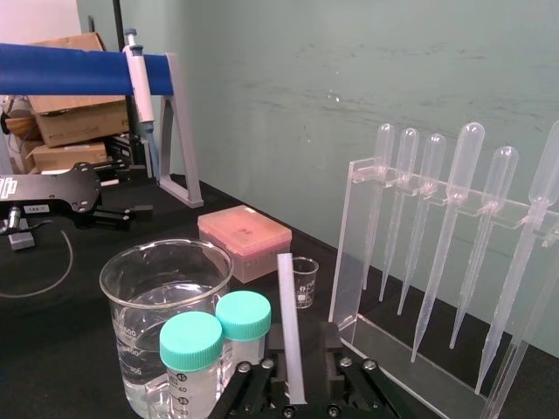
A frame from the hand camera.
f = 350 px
how far is the rod near (290, 324) from the surface at (381, 309) in real life
Tell me briefly.

About 289 mm apart.

Is the distance from the camera to the surface at (309, 367) smaller than the distance from the camera to the rod near (290, 324)? Yes or no?

no

Is the distance from the camera to the surface at (178, 305) greater than the distance to the surface at (170, 75)? Yes or no?

no

depth from camera for the surface at (381, 309)
Answer in a sentence.

The surface at (381, 309) sits about 407 mm away.

What distance separates the surface at (527, 366) from the camera? Tell me briefly.

About 331 mm.

How far from the camera would you say the surface at (371, 173) is? Answer in a sentence.

That's 291 mm.

distance camera the surface at (479, 194)
Tell me briefly.

Maybe 230 mm.

